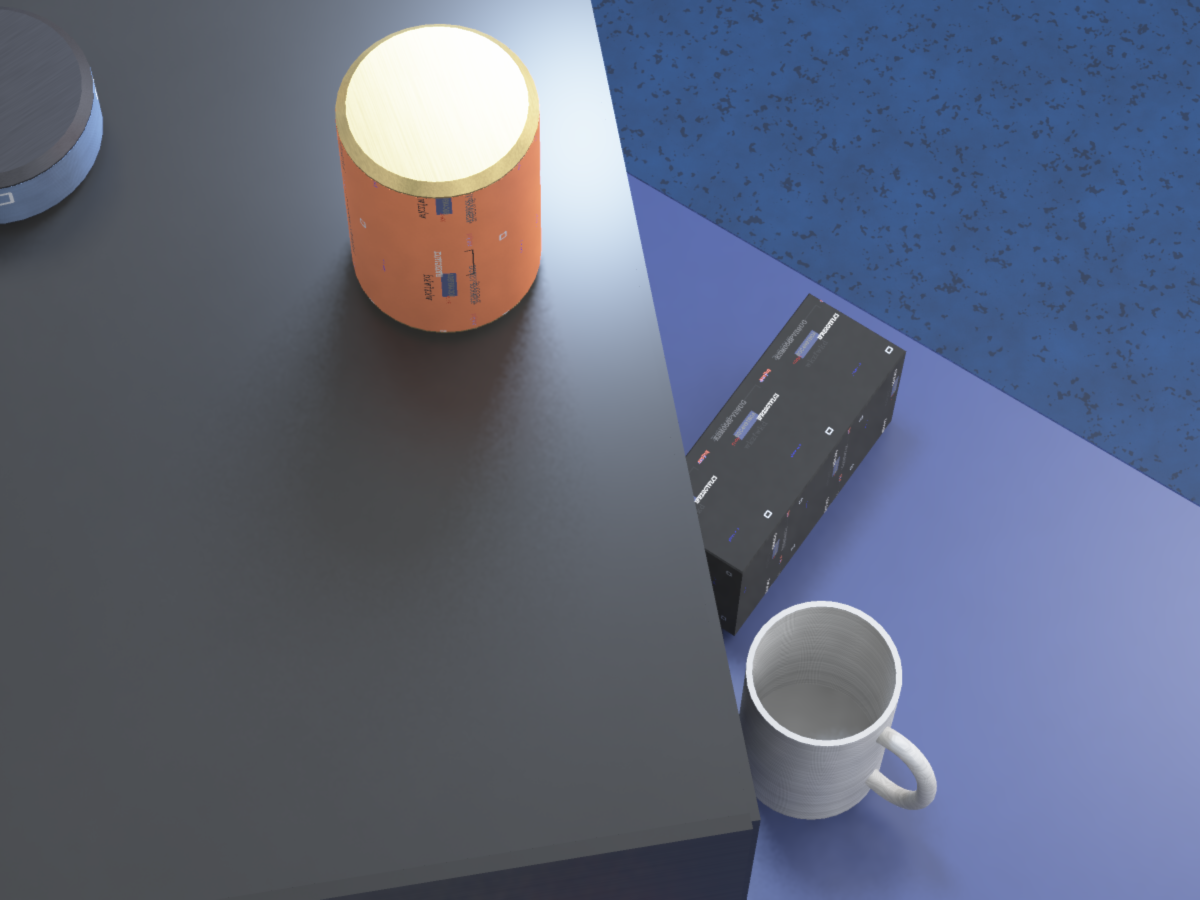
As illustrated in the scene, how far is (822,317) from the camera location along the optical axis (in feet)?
5.484

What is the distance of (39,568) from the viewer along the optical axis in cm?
114.6

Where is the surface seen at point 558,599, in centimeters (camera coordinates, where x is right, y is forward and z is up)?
(-1.5, 114.2, -5.6)

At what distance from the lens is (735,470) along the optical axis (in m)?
1.630

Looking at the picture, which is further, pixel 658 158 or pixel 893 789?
pixel 658 158

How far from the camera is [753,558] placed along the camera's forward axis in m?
1.609

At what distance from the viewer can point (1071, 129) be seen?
2.639 metres

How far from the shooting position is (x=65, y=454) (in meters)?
1.167

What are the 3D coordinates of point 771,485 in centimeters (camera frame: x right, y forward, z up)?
(9.1, 162.7, -1.9)

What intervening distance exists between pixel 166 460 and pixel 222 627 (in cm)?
7.3

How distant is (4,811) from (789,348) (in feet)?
2.195

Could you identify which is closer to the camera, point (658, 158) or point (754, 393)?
point (754, 393)

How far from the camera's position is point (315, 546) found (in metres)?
1.151

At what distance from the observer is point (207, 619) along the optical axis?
113.7 cm

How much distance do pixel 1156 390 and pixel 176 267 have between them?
4.808ft

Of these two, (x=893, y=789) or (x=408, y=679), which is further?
(x=893, y=789)

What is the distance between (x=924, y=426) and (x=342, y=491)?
0.644 metres

